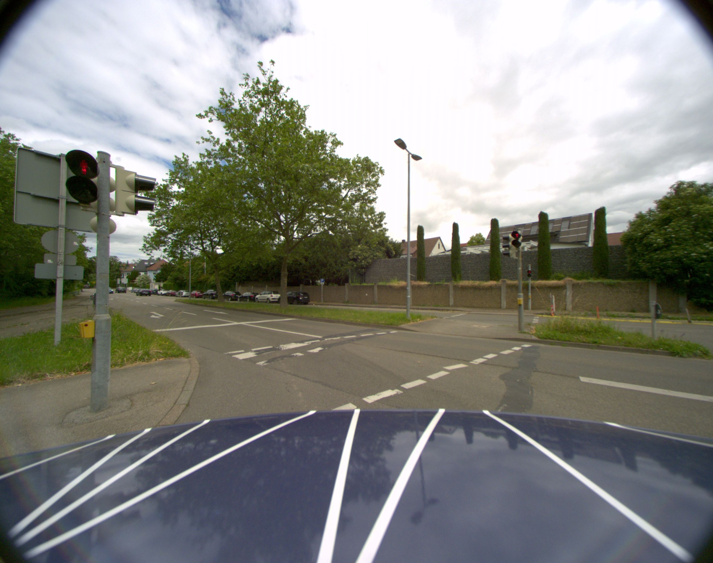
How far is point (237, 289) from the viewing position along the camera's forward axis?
44.5m

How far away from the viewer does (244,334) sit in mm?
9353

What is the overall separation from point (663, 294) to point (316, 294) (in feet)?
98.2

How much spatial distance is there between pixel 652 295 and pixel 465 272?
12183mm

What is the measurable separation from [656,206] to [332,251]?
28.0m

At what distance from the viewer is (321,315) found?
1434 cm

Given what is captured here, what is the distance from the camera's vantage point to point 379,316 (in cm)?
1321

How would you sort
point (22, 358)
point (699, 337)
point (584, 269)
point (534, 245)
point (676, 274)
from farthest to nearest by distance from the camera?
point (534, 245)
point (584, 269)
point (676, 274)
point (699, 337)
point (22, 358)

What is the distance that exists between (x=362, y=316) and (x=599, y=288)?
16904mm

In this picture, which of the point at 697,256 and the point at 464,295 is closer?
the point at 697,256

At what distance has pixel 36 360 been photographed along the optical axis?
198 inches

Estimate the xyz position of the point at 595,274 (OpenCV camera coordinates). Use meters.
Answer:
(17.83, -0.76, 18.79)

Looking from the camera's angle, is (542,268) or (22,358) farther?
(542,268)

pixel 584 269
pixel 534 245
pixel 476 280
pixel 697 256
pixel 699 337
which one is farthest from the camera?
pixel 534 245

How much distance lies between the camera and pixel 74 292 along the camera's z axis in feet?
160

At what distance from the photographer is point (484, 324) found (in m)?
12.0

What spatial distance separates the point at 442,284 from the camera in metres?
23.0

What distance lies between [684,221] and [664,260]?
2.32m

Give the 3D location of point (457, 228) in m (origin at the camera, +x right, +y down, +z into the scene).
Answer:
(9.49, -5.32, 23.80)

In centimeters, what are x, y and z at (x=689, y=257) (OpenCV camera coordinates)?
(1857, -147, 1404)

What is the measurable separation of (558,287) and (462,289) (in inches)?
258

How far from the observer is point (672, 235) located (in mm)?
14458

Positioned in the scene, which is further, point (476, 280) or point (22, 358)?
point (476, 280)
